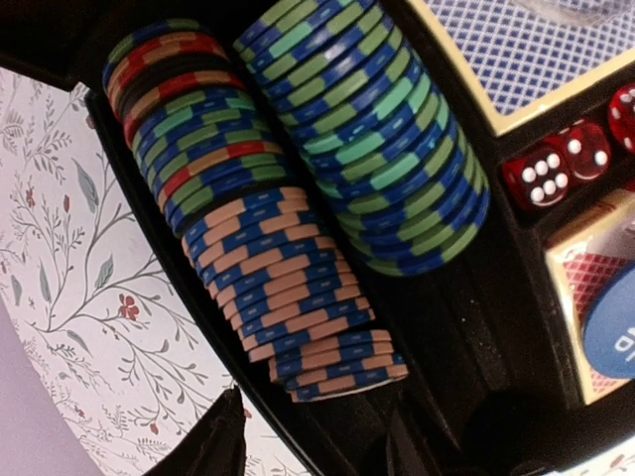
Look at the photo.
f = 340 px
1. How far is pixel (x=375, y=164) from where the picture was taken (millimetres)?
69 millimetres
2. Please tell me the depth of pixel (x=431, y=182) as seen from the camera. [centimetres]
6.8 centimetres
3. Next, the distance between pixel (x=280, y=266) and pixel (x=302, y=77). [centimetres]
4.4 centimetres
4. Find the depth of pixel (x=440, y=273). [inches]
4.0 inches
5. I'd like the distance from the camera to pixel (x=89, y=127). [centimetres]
13.7 centimetres
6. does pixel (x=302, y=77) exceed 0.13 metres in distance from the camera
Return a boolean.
False
